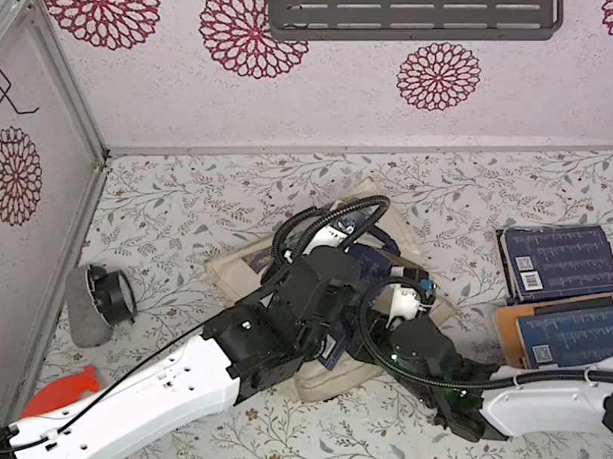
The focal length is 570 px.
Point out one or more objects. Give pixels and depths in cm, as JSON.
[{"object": "blue book held upright", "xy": [535, 263], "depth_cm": 99.2}]
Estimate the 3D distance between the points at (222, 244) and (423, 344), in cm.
54.4
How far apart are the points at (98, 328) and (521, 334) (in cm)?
68.9
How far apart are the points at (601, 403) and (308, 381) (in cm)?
48.9
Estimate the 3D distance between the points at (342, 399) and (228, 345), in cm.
40.9
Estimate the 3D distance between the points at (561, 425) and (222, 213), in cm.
75.5
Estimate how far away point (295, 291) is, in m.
0.558
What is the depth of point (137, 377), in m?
0.490
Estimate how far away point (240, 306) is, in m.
0.589
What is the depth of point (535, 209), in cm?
114.1
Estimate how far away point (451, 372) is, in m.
0.668
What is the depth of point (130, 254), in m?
1.066
